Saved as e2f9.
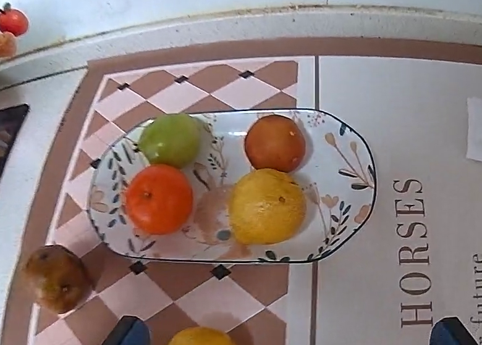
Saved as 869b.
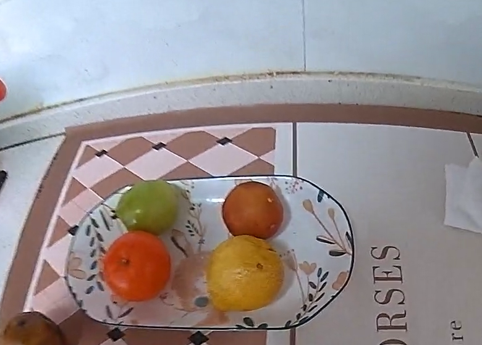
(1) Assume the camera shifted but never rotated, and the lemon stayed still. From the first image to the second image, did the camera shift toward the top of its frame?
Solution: yes
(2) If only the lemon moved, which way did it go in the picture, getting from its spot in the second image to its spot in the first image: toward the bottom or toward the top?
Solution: toward the top
